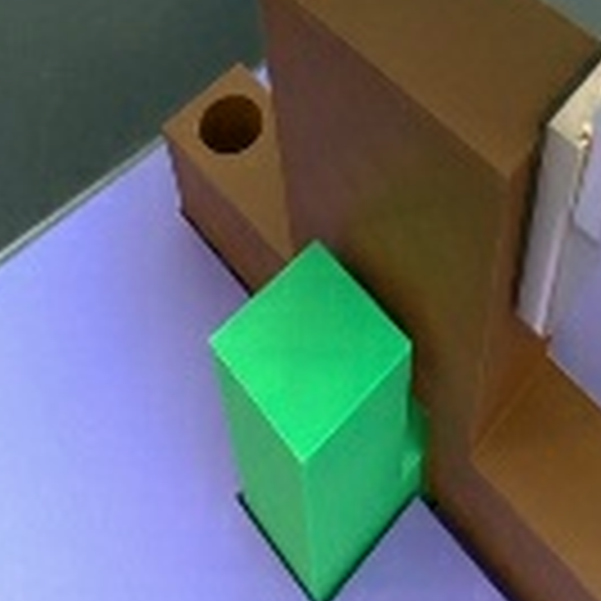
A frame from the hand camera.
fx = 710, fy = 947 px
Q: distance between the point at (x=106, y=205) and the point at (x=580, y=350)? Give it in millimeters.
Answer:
approximately 156 millimeters
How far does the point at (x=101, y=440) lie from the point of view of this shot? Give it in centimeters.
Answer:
approximately 20.1 centimeters
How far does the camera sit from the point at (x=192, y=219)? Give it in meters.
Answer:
approximately 0.235 meters
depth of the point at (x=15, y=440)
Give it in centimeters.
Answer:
approximately 20.2 centimeters
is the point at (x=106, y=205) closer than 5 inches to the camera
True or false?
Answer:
false
